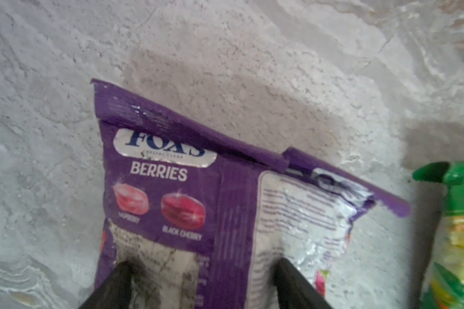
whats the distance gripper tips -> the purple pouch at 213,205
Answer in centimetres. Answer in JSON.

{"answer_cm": 3.7}

